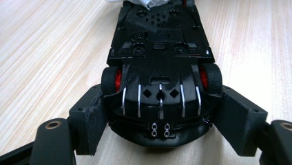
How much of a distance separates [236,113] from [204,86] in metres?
0.020

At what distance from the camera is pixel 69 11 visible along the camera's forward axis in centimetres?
20.5

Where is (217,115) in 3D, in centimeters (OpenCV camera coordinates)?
(4.0, 1.9, 8.3)

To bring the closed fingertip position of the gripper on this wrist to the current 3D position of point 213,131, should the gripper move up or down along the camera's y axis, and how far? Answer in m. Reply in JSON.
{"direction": "down", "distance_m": 0.027}

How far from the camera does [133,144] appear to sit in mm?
108

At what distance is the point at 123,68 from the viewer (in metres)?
0.086

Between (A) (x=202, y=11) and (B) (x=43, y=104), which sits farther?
(A) (x=202, y=11)

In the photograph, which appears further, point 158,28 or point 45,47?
point 45,47

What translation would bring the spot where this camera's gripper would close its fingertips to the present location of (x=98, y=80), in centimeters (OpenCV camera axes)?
(-5.5, -0.9, 2.7)

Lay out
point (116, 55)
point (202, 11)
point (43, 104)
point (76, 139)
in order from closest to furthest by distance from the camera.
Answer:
point (76, 139) → point (116, 55) → point (43, 104) → point (202, 11)

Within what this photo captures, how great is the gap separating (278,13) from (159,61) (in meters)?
0.148

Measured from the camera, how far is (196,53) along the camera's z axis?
8.4 cm

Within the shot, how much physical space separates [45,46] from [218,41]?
0.193m

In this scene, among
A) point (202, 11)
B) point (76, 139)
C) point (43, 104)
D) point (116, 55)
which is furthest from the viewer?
point (202, 11)

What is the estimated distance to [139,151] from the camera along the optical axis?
0.346 ft

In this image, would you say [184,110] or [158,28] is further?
[158,28]

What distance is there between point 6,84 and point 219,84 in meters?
0.202

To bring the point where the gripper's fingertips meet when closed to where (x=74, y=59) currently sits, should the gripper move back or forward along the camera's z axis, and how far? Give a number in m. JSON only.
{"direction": "forward", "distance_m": 0.046}

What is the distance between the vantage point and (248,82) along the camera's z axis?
116 mm

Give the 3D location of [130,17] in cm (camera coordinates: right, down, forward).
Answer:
(-1.1, -4.6, 10.6)

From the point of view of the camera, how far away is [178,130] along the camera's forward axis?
7.8cm

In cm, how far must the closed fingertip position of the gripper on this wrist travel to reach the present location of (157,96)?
4.2

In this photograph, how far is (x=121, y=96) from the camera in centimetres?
7.4

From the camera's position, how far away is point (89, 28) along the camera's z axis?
0.180 metres

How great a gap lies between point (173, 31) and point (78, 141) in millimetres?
81

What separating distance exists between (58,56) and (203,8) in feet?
0.555

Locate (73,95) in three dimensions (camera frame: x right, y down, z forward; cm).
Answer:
(-6.7, 1.2, 13.7)
